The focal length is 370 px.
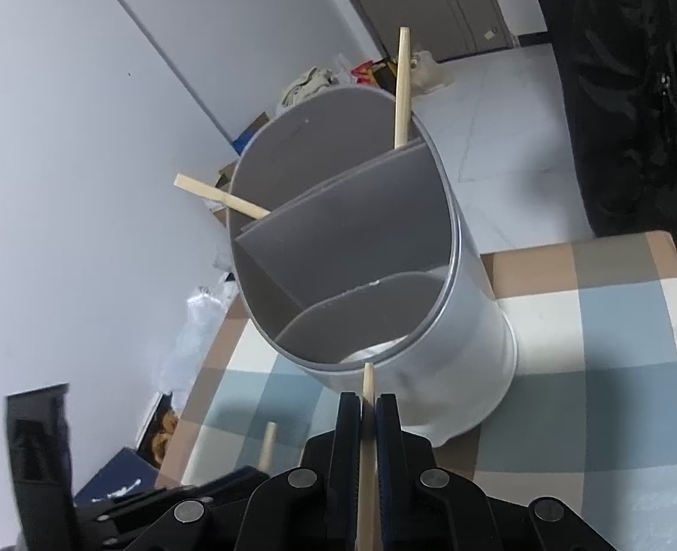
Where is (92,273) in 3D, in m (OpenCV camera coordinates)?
(-0.696, -0.021, 0.870)

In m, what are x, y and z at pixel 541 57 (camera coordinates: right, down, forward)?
(1.033, -1.198, 1.488)

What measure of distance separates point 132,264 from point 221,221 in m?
0.332

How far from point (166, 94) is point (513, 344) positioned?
129.4 centimetres

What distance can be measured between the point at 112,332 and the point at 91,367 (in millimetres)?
118

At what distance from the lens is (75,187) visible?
827 millimetres

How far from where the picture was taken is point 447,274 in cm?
13.2

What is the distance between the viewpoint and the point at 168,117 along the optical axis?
107.0cm

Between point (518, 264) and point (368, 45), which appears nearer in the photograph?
point (518, 264)

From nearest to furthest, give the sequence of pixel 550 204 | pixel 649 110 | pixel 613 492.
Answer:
pixel 613 492 → pixel 649 110 → pixel 550 204

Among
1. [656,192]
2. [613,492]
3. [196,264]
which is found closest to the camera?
[613,492]

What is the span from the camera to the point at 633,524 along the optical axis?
10.4 centimetres

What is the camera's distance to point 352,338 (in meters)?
0.163

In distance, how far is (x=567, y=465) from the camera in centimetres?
14.7

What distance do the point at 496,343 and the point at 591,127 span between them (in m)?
0.233

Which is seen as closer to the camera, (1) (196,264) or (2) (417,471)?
(2) (417,471)

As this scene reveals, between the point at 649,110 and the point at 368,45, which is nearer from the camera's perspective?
the point at 649,110

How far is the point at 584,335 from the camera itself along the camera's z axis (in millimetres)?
190

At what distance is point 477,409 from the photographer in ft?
0.587

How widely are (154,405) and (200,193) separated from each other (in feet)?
3.392

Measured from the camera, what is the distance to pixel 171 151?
108.7 centimetres

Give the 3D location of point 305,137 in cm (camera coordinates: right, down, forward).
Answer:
(-1.8, -7.3, 18.5)

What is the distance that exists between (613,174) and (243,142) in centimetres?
124.1
